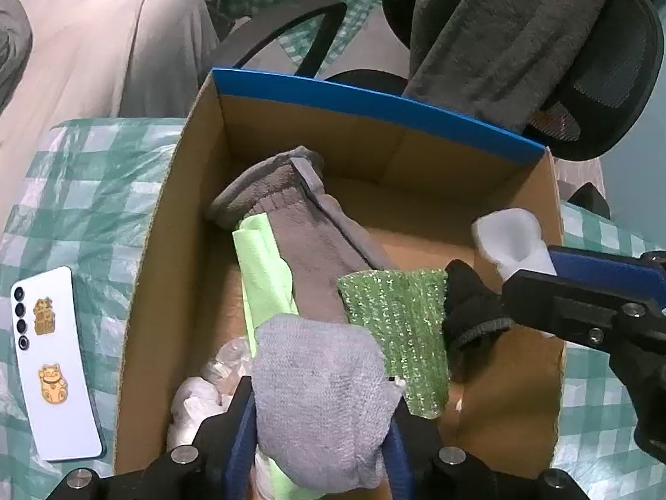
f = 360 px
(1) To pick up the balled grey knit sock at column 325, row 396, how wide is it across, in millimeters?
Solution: 39 millimeters.
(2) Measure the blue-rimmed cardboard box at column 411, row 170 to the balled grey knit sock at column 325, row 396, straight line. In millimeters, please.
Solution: 213 millimeters.
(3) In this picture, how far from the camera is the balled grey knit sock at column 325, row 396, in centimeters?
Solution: 10 centimeters.
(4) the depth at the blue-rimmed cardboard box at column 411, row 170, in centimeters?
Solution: 26 centimeters.
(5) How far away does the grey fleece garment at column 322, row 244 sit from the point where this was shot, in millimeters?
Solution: 236 millimeters.
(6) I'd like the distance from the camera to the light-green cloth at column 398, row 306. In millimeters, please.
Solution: 234 millimeters.
